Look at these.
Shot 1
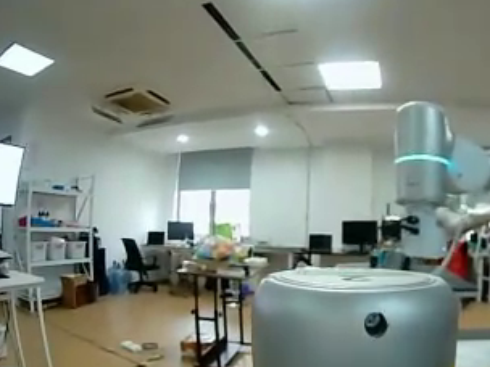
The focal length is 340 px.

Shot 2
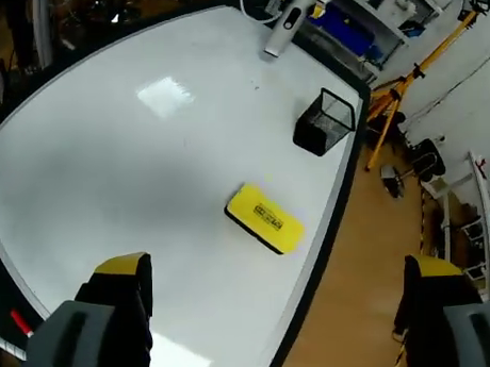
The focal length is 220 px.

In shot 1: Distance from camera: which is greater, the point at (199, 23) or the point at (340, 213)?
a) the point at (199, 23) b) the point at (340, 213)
b)
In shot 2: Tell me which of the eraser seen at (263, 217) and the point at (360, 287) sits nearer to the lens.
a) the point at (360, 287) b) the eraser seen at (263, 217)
b)
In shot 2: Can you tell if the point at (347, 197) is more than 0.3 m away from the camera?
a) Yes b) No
a)
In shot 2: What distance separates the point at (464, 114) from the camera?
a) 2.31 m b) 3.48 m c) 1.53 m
c)
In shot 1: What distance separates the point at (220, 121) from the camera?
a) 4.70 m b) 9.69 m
a)
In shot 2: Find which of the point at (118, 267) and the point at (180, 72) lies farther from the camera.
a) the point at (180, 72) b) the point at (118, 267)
a)
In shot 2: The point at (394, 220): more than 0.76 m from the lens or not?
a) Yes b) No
a)
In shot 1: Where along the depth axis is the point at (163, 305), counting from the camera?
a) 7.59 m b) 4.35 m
b)
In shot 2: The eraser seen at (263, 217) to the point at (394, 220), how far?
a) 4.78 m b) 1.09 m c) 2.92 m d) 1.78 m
d)
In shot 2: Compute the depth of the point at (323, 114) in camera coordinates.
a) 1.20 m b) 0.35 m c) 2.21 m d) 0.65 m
b)
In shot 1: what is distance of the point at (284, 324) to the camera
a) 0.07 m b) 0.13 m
a)
